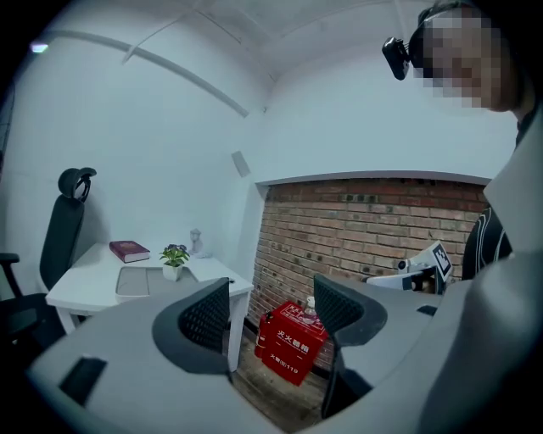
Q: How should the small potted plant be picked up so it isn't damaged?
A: Grip the pot, keeping it upright
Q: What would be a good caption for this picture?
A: A gripper's view of an office with a white table, a brick wall and a red fire extinguisher box.
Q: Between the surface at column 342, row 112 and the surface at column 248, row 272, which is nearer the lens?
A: the surface at column 342, row 112
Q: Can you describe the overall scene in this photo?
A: This is a fisheye view of a room with white walls and a section of exposed brick. A white table holds a book, a tray, a potted plant and a small white statue, with a dark office chair beside it and a red box on the floor. A person wearing a head-mounted device leans in at the right, and the gripper's dark jaws show in the foreground.
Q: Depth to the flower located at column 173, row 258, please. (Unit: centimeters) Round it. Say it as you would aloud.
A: forty-one centimetres
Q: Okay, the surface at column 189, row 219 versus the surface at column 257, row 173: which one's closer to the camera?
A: the surface at column 189, row 219
